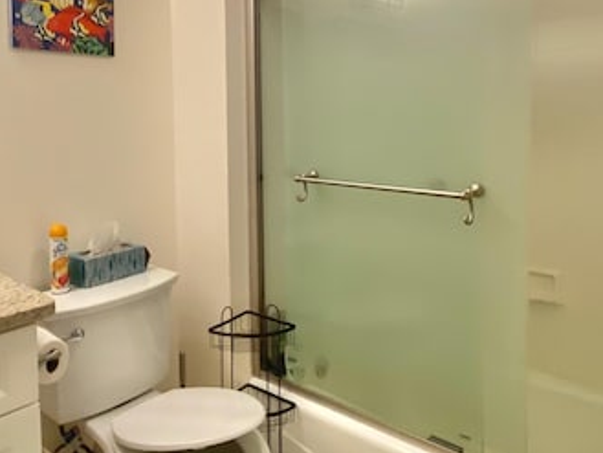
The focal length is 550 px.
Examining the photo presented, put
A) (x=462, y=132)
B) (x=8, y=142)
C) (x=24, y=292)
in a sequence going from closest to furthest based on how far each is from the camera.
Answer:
(x=24, y=292)
(x=8, y=142)
(x=462, y=132)

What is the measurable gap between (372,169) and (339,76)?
0.34 meters

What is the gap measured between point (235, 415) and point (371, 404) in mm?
606

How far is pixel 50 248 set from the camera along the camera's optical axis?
4.93 feet

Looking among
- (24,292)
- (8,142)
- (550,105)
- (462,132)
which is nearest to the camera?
(24,292)

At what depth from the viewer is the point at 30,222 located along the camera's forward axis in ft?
4.94

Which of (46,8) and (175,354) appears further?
(175,354)

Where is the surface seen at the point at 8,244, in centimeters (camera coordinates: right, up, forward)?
(-83, -5, 146)

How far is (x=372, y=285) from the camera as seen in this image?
2.02 m

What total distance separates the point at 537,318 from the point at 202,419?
1.24 metres

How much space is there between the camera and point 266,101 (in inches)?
77.2

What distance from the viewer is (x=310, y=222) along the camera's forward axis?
6.75 ft

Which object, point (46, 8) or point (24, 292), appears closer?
point (24, 292)

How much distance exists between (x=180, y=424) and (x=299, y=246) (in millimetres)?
832

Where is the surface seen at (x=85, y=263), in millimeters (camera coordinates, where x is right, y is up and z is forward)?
(-623, -106, 1521)

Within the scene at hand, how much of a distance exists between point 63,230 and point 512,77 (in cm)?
136

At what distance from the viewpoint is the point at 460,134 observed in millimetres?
1757

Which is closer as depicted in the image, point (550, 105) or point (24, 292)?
point (24, 292)

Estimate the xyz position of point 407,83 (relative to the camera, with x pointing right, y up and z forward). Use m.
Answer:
(0.33, 0.46, 1.82)

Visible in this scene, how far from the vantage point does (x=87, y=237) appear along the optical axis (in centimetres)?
167

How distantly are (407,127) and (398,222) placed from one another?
0.32 meters

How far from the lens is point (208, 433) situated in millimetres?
1378

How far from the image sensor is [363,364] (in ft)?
6.63
